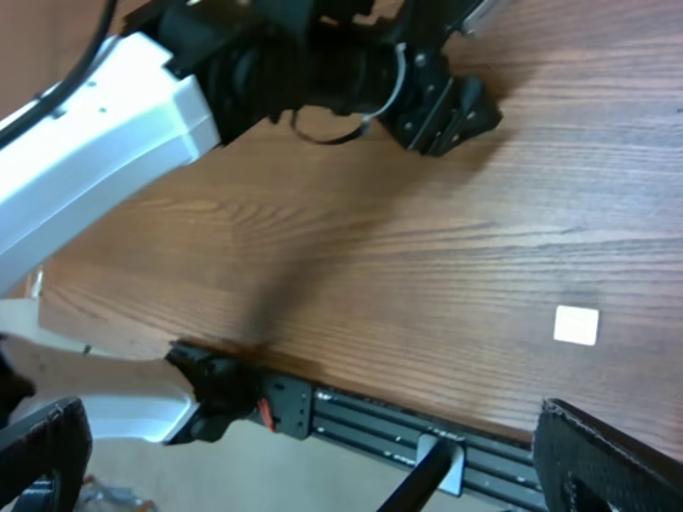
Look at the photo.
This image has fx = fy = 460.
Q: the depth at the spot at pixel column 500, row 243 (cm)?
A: About 46.1 centimetres from the camera.
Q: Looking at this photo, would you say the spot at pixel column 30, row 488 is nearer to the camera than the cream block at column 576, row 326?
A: yes
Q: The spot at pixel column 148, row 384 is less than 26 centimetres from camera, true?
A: no
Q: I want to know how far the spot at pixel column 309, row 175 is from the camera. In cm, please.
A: It's 56.8 centimetres away.
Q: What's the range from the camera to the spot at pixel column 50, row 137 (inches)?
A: Somewhere near 8.6 inches.
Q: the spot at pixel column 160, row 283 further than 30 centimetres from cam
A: yes
